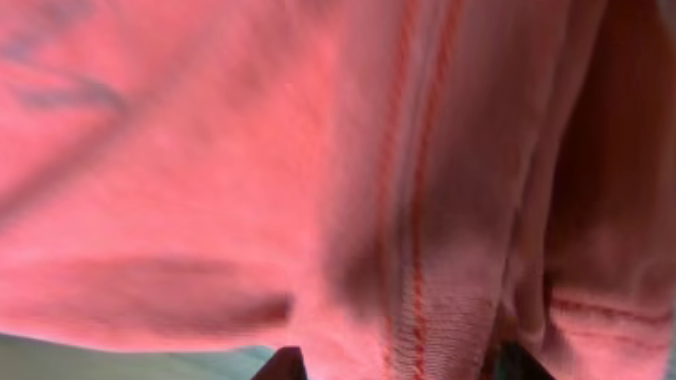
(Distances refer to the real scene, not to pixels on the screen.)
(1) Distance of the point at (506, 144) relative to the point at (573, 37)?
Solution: 24 mm.
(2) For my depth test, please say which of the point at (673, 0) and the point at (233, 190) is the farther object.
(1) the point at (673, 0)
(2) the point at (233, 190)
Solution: (2) the point at (233, 190)
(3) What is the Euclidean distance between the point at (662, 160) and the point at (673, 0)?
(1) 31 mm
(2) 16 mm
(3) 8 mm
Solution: (1) 31 mm
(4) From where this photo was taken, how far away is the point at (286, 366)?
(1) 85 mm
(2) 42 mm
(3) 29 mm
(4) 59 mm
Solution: (1) 85 mm
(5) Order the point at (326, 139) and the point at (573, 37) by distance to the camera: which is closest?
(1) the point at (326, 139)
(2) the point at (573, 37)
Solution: (2) the point at (573, 37)
